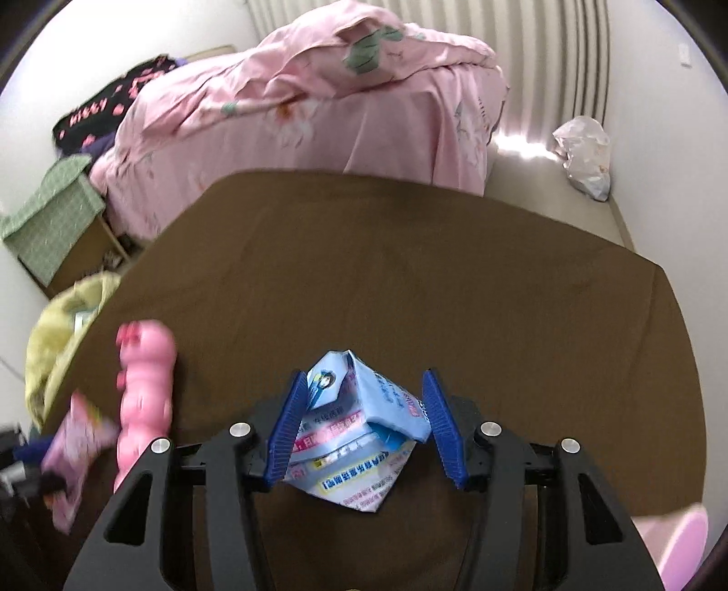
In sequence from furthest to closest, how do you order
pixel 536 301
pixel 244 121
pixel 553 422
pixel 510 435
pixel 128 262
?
pixel 128 262
pixel 244 121
pixel 536 301
pixel 553 422
pixel 510 435

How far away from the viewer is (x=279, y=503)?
0.098 metres

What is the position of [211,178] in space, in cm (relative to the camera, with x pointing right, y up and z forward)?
(-30.3, 25.2, 45.5)

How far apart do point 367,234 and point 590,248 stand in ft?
0.666

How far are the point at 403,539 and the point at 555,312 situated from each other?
157 millimetres

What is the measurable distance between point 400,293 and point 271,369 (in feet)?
0.279

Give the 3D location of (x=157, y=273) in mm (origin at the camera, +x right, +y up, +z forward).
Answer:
(-180, 28, 194)

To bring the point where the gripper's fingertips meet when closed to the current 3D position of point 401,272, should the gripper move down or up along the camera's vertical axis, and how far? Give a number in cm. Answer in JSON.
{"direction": "up", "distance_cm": 5.8}

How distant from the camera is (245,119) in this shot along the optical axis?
32.1cm

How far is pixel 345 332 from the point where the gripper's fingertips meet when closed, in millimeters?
34

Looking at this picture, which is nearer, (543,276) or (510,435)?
(510,435)

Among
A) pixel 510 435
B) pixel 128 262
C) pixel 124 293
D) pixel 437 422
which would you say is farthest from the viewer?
pixel 128 262

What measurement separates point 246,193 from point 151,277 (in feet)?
0.426

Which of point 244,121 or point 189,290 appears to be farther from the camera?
point 244,121

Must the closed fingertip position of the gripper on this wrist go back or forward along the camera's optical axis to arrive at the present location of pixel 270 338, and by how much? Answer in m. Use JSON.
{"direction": "forward", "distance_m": 0.023}

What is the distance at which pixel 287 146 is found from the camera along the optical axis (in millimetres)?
332

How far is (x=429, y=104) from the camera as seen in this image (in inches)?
10.07

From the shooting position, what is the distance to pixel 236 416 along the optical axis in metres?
0.124

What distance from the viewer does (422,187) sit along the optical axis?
0.241m

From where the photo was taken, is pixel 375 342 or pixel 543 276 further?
pixel 543 276

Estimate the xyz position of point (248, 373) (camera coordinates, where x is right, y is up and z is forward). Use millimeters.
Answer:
(-63, -37, 139)

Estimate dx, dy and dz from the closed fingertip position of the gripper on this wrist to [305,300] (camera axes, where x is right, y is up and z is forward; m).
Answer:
(-0.037, 0.039, 0.038)

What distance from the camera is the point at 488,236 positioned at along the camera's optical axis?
197 millimetres

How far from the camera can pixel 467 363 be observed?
13.7 centimetres

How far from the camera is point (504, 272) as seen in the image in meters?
0.175

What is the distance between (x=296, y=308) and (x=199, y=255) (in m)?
0.113

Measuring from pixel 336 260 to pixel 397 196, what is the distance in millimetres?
93
